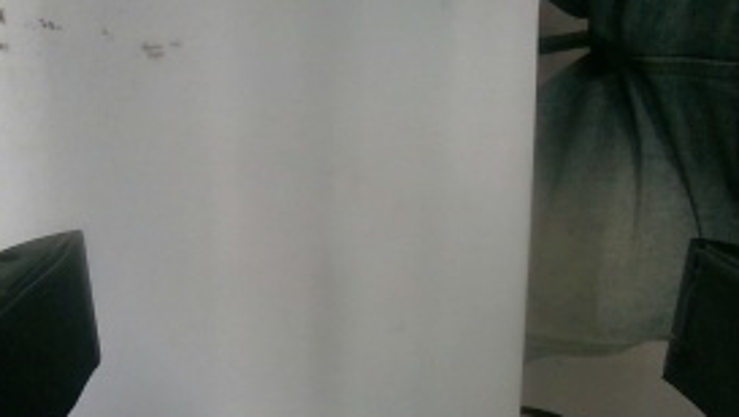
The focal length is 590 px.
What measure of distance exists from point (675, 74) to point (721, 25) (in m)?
0.04

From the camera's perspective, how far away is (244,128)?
0.820ft

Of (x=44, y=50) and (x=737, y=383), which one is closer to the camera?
(x=737, y=383)

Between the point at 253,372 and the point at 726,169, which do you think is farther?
the point at 726,169

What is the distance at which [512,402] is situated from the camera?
0.29 metres

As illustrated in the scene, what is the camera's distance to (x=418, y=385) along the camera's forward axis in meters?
0.29

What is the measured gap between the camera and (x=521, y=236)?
10.81 inches

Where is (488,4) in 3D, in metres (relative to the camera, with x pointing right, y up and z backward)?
(0.049, 0.085, -0.250)

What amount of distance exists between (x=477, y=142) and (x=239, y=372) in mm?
153

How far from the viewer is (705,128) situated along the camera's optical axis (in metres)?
0.38

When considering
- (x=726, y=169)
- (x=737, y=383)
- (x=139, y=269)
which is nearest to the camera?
(x=737, y=383)

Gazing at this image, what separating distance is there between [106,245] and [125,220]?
15 mm

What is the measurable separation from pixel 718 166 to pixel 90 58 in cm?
35.8

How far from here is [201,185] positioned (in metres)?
0.25

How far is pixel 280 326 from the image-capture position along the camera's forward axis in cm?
27.2

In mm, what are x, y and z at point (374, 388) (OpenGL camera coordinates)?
(2, -87, -285)

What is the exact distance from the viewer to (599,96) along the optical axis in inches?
16.90

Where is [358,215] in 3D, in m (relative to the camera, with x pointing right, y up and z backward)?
(-0.005, -0.003, -0.264)

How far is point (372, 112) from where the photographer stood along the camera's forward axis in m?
0.25

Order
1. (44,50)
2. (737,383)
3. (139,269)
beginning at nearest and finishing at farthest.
(737,383), (44,50), (139,269)

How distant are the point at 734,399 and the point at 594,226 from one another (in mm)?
322
